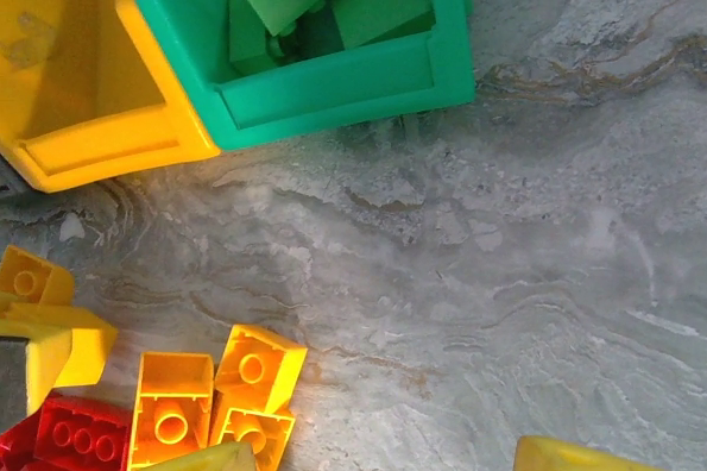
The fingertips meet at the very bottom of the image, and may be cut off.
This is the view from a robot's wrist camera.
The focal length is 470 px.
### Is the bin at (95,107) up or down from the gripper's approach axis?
Up.

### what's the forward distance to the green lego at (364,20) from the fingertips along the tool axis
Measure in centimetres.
Around 15.3 centimetres.

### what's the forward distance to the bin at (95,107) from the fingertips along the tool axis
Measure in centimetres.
Around 23.5 centimetres.

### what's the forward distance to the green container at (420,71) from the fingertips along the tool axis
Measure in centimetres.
Around 12.9 centimetres.

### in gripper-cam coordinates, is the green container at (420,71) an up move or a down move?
Up.

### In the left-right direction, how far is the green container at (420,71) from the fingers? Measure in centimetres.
Right: 1.5 centimetres.

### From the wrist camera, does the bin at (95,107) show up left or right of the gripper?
Left.

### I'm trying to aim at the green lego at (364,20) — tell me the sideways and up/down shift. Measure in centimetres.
Left: 0.7 centimetres and up: 9.0 centimetres.

